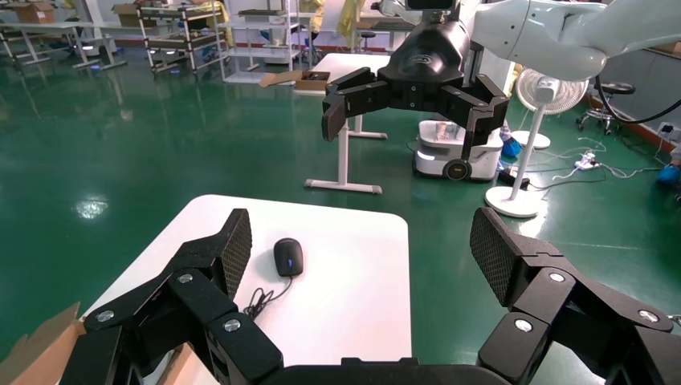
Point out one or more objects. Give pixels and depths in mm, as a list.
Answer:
- mouse [287,257]: 620 mm

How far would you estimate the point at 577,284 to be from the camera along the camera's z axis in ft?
0.339
